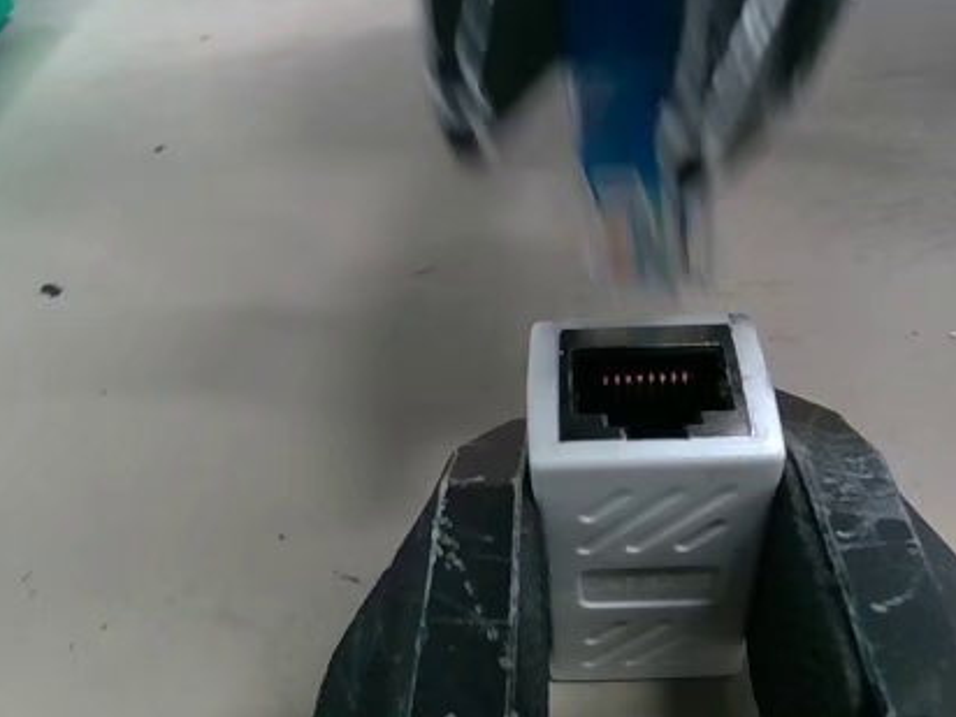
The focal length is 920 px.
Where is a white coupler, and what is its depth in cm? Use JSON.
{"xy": [650, 493], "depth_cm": 7.6}
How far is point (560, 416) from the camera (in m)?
0.079
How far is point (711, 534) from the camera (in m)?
0.079
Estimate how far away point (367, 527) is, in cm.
10.2
